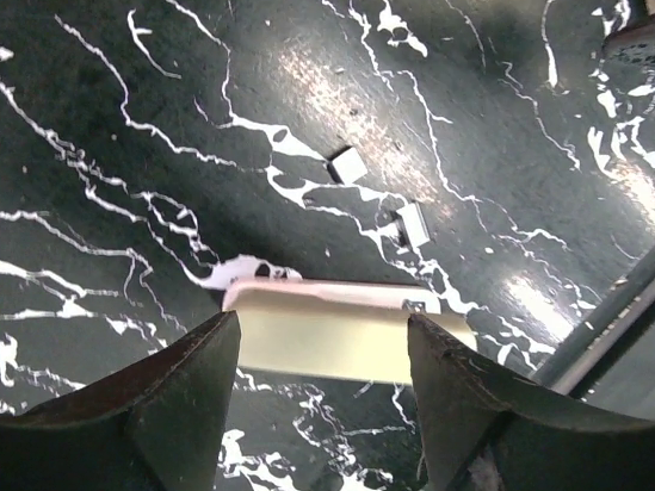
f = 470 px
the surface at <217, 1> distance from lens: 18cm.
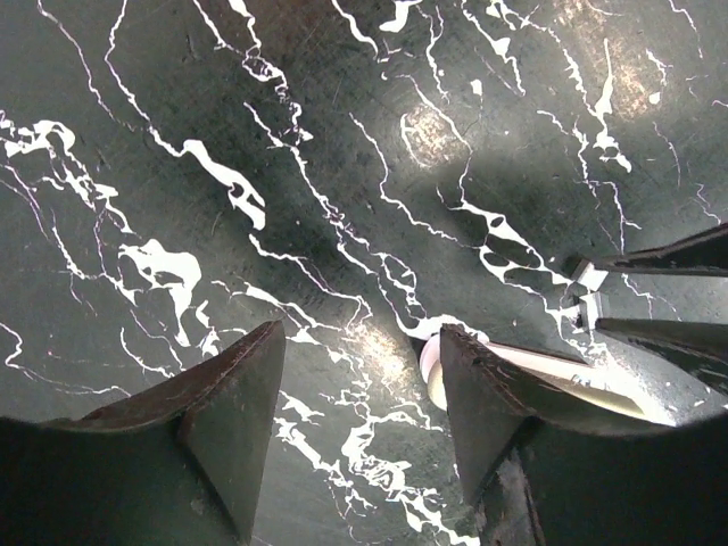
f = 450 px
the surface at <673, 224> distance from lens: 24cm.
